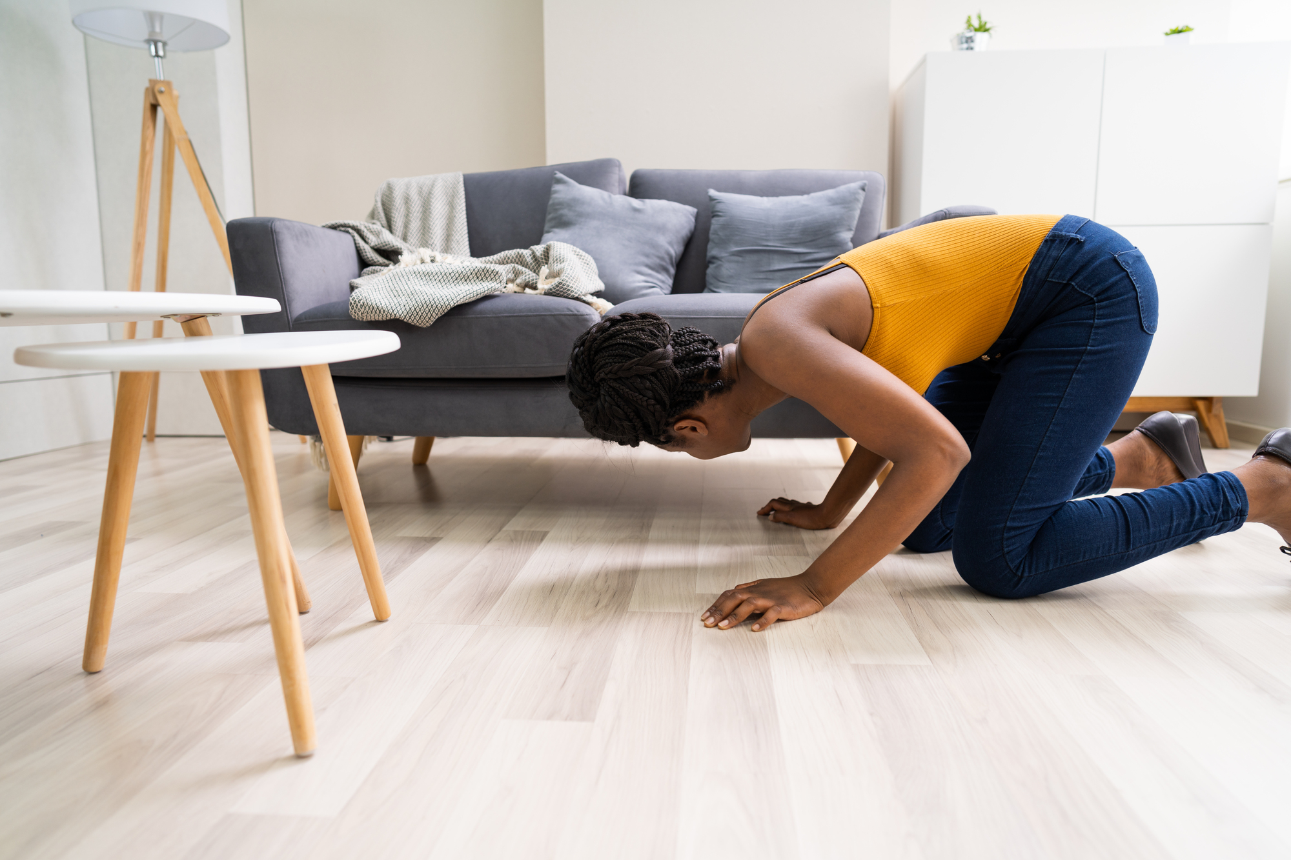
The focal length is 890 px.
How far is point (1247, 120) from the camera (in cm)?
229.2
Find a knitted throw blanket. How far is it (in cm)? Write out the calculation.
Position in the image: (444, 261)
Opposite edges: (323, 225), (604, 287)
Size in the image = sqrt((604 - 323)**2 + (287 - 225)**2) = 288 px
Physical size ~ 59.7 cm
Depth = focal length * physical size / size in the image = 890 * 59.7 / 288 = 184.5 cm
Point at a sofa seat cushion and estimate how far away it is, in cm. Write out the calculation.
Position in the image: (470, 337)
Opposite edges: (292, 330), (599, 319)
Size in the image = sqrt((599 - 292)**2 + (330 - 319)**2) = 307 px
Physical size ~ 56.6 cm
Depth = focal length * physical size / size in the image = 890 * 56.6 / 307 = 164.1 cm
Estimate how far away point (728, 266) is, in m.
2.131
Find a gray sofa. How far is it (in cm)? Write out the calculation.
Position in the image: (502, 330)
Opposite edges: (249, 330), (987, 211)
Size in the image = sqrt((987 - 249)**2 + (330 - 211)**2) = 748 px
Physical size ~ 142.0 cm
Depth = focal length * physical size / size in the image = 890 * 142.0 / 748 = 169.0 cm
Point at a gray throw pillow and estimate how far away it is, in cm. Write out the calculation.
Position in the image: (777, 237)
Opposite edges: (707, 260), (864, 202)
Size in the image = sqrt((864 - 707)**2 + (260 - 202)**2) = 167 px
Physical size ~ 39.7 cm
Depth = focal length * physical size / size in the image = 890 * 39.7 / 167 = 211.6 cm
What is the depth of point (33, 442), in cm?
256.4
